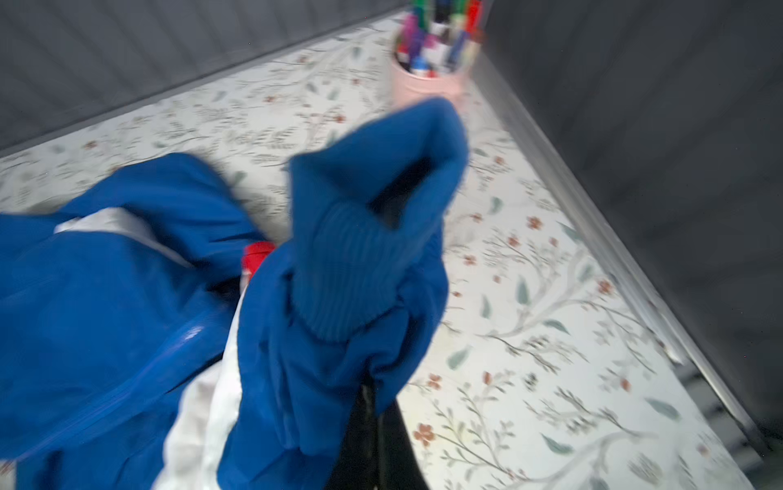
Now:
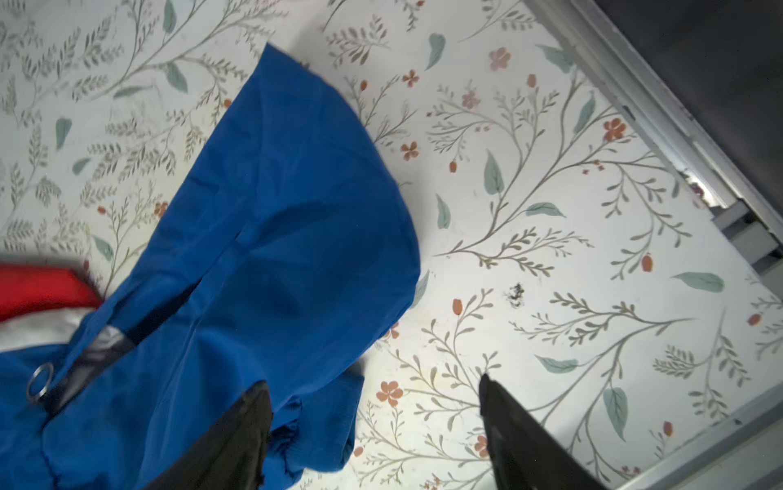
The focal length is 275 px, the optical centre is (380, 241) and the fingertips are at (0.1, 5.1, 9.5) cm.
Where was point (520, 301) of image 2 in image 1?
[533, 387]
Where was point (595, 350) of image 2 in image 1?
[586, 442]
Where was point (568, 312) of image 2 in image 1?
[567, 405]
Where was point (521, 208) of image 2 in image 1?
[539, 319]
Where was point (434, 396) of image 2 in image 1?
[458, 447]
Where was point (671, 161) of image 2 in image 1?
[643, 319]
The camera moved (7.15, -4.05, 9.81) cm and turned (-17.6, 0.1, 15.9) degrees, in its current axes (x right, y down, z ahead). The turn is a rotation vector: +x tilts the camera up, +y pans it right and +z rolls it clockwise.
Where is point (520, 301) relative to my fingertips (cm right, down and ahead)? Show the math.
Same point in image 1: (533, 387)
Lens distortion: small, but non-square pixels can throw off triangulation
Estimated depth ~ 20.6 cm
Right of the camera ~ 10.6 cm
Down from the camera ~ 4.3 cm
Offset = (right, down, depth) - fingertips = (10.6, 4.3, 20.6) - (0.1, 5.1, 9.5) = (10.5, -0.8, 11.1) cm
If I closed now, would that point be between the fingertips? no
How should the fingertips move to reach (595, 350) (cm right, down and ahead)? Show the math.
Same point in image 1: (586, 442)
Lens distortion: small, but non-square pixels can throw off triangulation
Estimated depth ~ 19.8 cm
Right of the camera ~ 15.6 cm
Down from the camera ~ 7.4 cm
Offset = (right, down, depth) - fingertips = (15.6, 7.4, 19.8) - (0.1, 5.1, 9.5) = (15.5, 2.3, 10.3) cm
If I closed now, would that point be between the fingertips? no
